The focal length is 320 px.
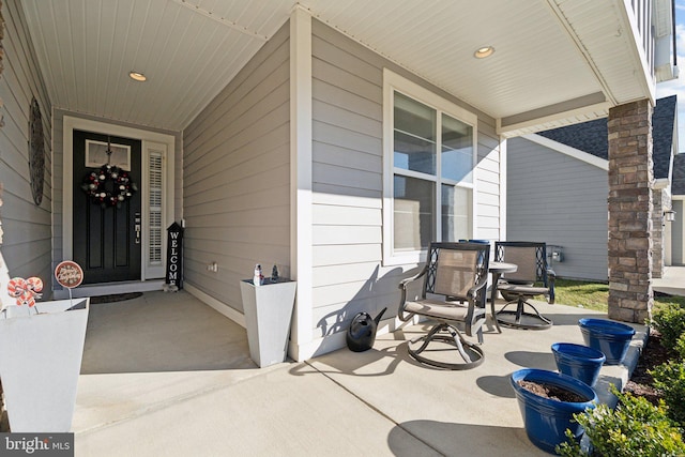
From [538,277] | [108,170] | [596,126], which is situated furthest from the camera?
[596,126]

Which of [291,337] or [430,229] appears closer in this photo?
[291,337]

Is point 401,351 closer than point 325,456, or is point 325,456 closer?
point 325,456

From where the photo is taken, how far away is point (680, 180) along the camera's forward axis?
10828mm

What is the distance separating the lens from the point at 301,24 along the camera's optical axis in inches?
107

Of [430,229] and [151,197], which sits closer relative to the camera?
[430,229]

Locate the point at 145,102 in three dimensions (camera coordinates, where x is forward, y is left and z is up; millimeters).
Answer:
(4598, 2859, 1828)

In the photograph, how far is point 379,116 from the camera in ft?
11.1

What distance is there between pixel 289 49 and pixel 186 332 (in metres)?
3.05

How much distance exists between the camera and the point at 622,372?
8.10ft

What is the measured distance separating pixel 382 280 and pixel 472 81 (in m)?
2.82

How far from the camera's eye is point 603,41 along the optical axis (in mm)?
2676

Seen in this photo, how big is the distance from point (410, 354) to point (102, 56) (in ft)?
14.4

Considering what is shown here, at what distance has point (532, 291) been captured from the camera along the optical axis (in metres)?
3.62

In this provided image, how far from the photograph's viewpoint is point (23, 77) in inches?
108

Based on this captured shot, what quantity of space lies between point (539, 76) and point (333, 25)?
2.68 m

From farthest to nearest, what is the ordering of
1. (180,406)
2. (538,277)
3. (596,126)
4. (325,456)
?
(596,126) → (538,277) → (180,406) → (325,456)

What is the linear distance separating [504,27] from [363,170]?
1.85 m

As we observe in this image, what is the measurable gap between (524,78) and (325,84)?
2672 millimetres

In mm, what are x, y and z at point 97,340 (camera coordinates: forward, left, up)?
(3170, 2441, -1122)

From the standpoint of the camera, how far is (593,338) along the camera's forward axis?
268cm

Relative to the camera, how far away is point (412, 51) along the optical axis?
338cm

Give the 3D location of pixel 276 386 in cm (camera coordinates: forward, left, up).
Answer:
(230, 48, -115)
